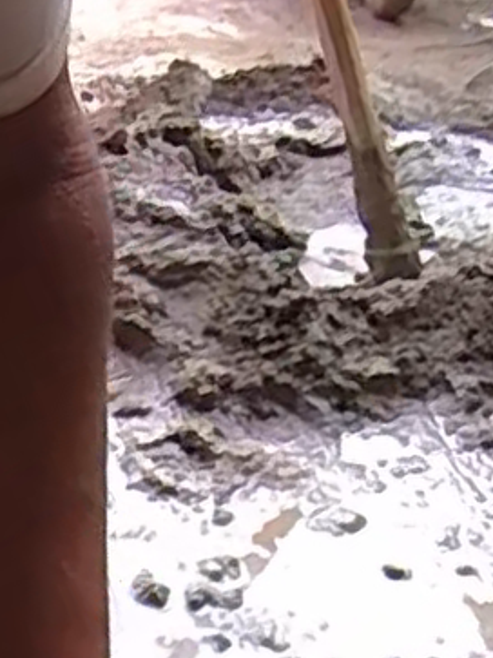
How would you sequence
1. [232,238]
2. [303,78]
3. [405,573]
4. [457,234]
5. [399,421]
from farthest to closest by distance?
[303,78], [457,234], [232,238], [399,421], [405,573]

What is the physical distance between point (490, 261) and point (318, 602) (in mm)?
528

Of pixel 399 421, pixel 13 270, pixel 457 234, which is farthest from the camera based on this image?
pixel 457 234

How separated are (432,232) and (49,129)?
1298 mm

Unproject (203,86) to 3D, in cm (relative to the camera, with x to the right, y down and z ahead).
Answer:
(-7.3, -42.1, 193.1)

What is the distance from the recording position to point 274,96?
1.943 metres

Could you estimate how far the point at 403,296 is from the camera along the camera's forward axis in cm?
129.9

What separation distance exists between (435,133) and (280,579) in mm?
1091

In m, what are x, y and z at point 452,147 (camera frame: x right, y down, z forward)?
(0.331, -0.293, 1.835)

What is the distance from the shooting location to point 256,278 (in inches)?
51.43

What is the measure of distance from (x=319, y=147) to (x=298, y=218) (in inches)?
6.81

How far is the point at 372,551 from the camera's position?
3.408 feet

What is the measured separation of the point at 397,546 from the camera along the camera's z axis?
104.7 cm

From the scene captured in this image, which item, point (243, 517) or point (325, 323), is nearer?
point (243, 517)

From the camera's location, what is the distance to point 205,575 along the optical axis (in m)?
0.980

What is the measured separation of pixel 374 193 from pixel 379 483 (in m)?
0.383

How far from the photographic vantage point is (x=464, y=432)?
47.85 inches

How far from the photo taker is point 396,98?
2.311m

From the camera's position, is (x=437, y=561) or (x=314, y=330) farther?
(x=314, y=330)

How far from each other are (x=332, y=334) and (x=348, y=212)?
468 mm

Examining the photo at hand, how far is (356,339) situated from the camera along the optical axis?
127.0 centimetres

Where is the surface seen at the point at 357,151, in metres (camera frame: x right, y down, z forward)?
(0.131, -0.210, 1.331)

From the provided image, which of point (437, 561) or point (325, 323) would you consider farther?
point (325, 323)
